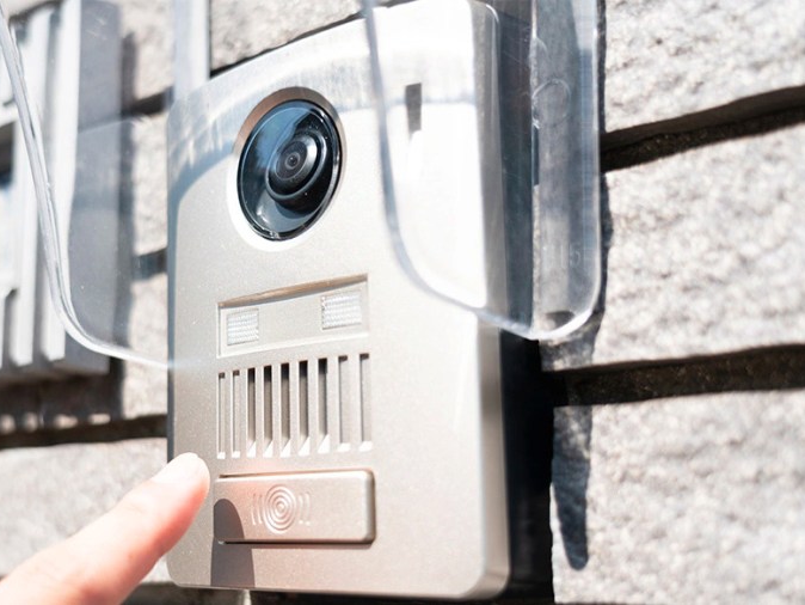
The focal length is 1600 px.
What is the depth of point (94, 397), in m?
0.542
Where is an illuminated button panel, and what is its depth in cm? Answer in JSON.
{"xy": [295, 508], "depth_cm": 41.7}
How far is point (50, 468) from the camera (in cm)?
55.8
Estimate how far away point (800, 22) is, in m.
0.387
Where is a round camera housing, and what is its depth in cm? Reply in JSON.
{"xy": [289, 169], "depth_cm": 44.1}
